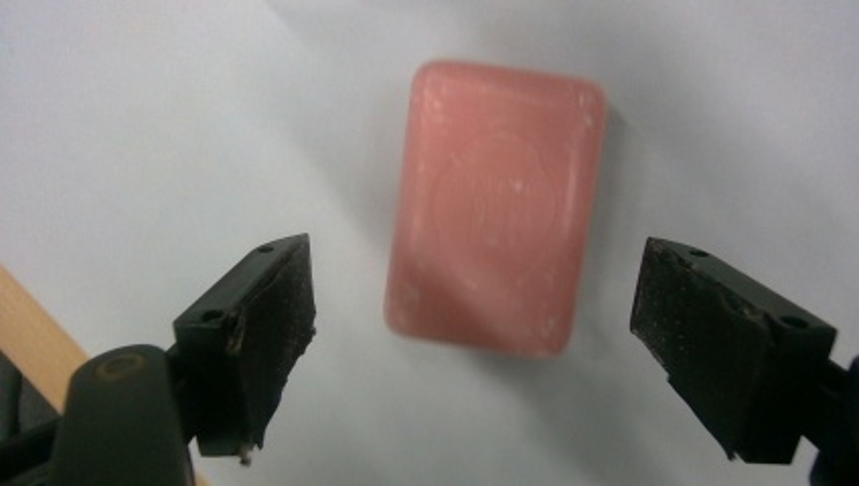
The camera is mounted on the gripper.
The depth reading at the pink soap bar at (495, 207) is 117 millimeters.
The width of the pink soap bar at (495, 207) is 52 millimeters.
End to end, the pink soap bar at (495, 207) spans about 75 millimeters.
